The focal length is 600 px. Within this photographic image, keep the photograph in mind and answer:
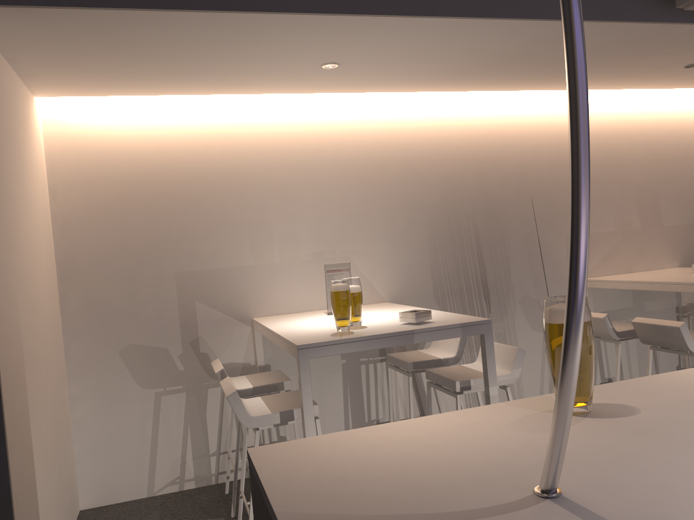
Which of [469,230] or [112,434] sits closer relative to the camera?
[112,434]

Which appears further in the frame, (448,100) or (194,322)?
(448,100)

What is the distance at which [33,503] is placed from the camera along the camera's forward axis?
2.72 metres

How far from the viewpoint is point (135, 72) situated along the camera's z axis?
3365 mm

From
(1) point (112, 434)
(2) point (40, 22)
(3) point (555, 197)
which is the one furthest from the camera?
(3) point (555, 197)

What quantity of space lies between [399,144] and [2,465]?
3.22 metres

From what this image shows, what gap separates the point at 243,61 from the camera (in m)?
3.35

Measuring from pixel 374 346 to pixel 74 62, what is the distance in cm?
213

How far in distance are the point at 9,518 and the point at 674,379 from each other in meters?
2.45

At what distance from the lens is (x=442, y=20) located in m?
3.00

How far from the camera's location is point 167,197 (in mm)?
4016

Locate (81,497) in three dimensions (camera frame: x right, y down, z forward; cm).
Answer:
(-170, 152, 384)

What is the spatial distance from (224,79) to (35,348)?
1.86 meters

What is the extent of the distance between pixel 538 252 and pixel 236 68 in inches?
109

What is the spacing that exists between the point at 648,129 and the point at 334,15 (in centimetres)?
353

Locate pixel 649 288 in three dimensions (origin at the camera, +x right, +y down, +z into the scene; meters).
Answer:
(2.14, 0.20, 4.25)

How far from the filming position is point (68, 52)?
2978 mm

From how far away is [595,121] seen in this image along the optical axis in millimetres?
4999

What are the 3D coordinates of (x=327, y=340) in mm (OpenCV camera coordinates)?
(-91, 374, 2790)

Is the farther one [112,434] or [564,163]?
[564,163]

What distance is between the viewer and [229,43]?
305 cm

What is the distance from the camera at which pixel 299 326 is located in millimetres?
3447

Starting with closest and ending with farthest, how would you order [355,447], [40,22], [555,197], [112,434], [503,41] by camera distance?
1. [355,447]
2. [40,22]
3. [503,41]
4. [112,434]
5. [555,197]
